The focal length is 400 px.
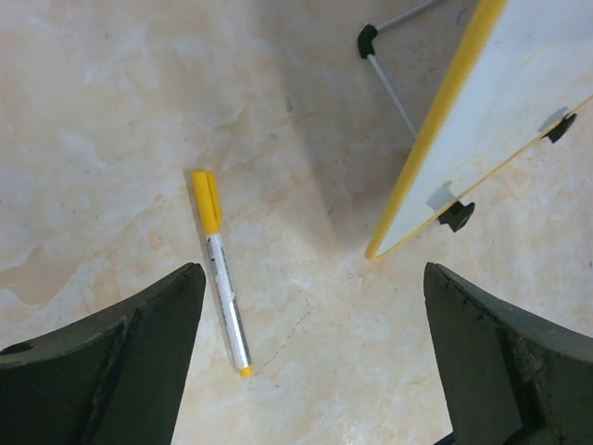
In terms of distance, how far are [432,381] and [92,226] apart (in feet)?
0.971

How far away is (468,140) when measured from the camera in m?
0.196

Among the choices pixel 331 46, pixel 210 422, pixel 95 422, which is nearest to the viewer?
pixel 95 422

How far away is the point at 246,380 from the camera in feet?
0.917

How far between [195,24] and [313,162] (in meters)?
0.118

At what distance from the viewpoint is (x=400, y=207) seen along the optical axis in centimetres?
20.8

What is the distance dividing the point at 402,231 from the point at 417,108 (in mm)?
123

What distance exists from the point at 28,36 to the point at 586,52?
314mm

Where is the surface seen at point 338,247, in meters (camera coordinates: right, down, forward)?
(0.032, 0.019, 0.303)

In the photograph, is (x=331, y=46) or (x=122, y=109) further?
(x=331, y=46)

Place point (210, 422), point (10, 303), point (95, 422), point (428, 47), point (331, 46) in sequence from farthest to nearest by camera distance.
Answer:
point (428, 47) → point (331, 46) → point (210, 422) → point (10, 303) → point (95, 422)

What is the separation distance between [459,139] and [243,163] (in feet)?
0.467

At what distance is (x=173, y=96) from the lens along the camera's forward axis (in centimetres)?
25.3

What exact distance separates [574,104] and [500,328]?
13.64 inches

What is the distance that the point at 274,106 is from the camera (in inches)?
10.98

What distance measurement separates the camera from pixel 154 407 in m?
0.104

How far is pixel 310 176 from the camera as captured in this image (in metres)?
0.292

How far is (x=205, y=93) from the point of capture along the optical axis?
26.0 centimetres

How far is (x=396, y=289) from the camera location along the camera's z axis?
12.83 inches

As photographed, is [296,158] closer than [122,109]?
No

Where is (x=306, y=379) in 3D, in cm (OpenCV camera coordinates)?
(0.8, 11.7, 29.8)

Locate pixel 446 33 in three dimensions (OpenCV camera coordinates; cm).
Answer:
(12.8, -16.1, 33.5)
